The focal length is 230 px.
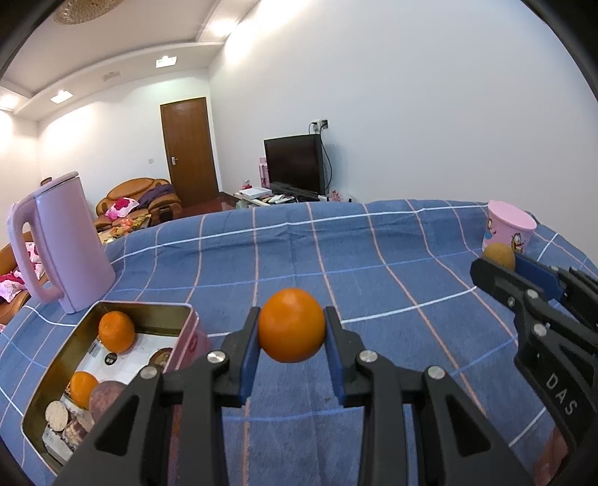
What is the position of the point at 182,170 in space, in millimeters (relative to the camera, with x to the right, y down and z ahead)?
(-2010, -1550, 3627)

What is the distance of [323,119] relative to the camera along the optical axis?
1.45 metres

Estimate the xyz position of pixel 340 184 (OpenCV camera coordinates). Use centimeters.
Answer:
(34.2, -51.2, 156.1)

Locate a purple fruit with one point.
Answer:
(105, 396)

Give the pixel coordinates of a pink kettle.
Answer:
[60, 243]

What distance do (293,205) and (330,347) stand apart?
29.7cm

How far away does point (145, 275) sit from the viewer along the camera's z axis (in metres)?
0.32

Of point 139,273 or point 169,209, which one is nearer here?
point 139,273

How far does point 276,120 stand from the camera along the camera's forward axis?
195.1 cm

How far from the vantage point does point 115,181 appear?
2.91 meters

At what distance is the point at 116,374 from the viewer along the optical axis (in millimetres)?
157

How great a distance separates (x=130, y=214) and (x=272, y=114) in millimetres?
2194

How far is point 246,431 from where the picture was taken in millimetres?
125

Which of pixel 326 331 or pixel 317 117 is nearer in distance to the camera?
pixel 326 331

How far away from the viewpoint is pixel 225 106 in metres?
2.86

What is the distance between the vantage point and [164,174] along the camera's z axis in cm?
343.6

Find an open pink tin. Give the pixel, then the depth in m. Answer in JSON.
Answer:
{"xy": [189, 318], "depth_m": 0.170}

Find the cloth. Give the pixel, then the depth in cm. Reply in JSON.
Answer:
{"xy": [336, 262], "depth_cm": 31.3}

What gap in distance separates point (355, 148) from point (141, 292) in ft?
4.69

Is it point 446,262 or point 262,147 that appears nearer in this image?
point 446,262

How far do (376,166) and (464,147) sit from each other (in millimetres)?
574

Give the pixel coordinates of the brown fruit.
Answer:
[499,255]
